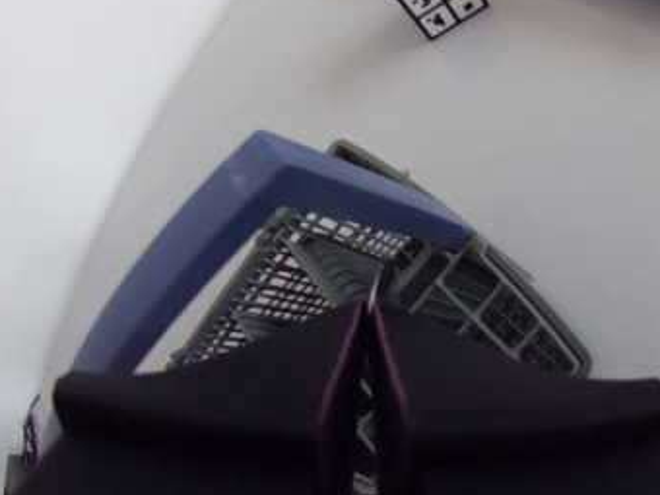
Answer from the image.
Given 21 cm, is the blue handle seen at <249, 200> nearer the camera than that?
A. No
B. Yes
B. Yes

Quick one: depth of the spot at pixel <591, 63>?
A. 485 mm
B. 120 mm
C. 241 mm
C. 241 mm

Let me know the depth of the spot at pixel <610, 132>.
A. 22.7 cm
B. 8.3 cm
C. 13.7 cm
A. 22.7 cm

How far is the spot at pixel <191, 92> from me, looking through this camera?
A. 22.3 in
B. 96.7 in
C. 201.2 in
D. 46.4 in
A. 22.3 in

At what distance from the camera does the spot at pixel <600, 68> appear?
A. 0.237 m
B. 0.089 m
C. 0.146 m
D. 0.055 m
A. 0.237 m

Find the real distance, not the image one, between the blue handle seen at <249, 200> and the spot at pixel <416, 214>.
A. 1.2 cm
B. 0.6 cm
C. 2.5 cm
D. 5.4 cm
D. 5.4 cm

